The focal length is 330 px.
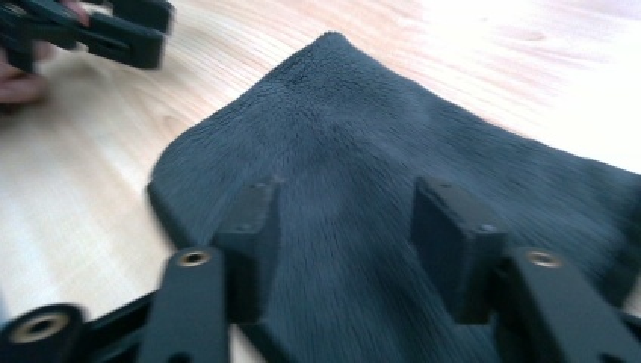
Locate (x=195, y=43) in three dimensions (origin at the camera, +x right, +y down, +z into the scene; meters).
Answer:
(-0.106, -0.118, 0.279)

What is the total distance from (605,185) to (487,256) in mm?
128

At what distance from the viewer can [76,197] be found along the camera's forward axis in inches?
7.80

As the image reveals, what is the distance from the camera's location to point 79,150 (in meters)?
0.221

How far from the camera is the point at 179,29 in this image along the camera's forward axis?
0.966 ft

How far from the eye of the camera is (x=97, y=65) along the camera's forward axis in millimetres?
277

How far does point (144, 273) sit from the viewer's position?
6.50 inches

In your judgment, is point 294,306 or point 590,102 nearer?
point 294,306

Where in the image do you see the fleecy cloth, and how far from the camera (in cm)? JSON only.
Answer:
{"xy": [348, 127], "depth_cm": 19.2}

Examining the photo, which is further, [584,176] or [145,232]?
[145,232]

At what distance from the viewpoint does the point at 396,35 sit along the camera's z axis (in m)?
0.254

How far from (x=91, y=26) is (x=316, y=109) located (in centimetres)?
13.9

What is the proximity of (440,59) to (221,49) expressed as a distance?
17.2 cm

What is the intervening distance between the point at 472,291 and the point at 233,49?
258 millimetres

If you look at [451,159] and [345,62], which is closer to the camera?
[451,159]

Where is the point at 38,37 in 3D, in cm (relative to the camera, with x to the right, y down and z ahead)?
(-15.1, -7.7, 17.5)

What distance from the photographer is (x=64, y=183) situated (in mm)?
206

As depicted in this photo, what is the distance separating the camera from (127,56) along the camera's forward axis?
205 millimetres
